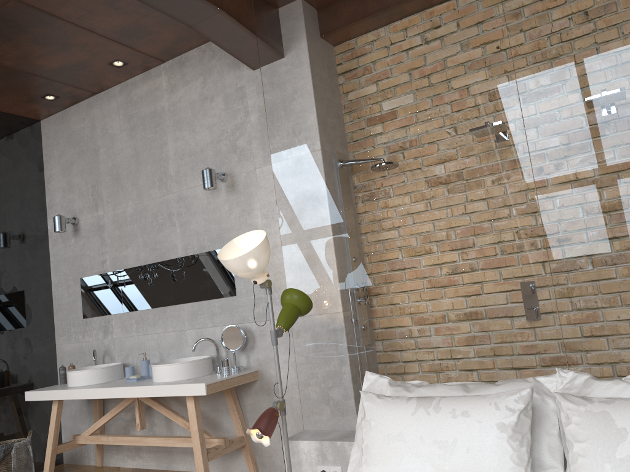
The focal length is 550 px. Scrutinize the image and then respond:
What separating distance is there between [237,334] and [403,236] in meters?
1.73

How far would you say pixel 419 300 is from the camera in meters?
2.72

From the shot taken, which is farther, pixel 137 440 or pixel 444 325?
pixel 137 440

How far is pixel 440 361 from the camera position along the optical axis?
265cm

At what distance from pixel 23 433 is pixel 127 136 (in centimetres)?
280

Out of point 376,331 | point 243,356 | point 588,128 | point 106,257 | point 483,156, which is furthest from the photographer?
point 106,257

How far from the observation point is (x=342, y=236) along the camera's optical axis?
2.96 meters

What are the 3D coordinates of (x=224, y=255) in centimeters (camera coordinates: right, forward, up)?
(-45, 272, -10)

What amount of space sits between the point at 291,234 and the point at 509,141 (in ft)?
4.17

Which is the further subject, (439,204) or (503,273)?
(439,204)

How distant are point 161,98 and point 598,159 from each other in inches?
138

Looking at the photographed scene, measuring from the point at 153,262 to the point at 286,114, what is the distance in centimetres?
208

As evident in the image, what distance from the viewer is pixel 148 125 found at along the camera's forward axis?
4.71m

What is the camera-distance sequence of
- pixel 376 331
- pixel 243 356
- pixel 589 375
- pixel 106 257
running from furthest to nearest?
1. pixel 106 257
2. pixel 243 356
3. pixel 376 331
4. pixel 589 375

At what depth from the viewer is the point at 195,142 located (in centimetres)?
441

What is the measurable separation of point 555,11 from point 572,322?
1.38 meters

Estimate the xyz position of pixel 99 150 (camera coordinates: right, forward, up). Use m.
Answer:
(-1.99, 5.04, 0.79)

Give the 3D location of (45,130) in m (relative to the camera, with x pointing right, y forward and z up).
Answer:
(-2.71, 5.48, 1.06)

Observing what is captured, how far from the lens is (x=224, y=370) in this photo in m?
3.77

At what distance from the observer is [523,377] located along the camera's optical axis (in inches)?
96.5

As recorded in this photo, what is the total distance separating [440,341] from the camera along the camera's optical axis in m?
2.66

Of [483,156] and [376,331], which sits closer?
[483,156]

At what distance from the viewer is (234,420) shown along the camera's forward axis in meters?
4.01
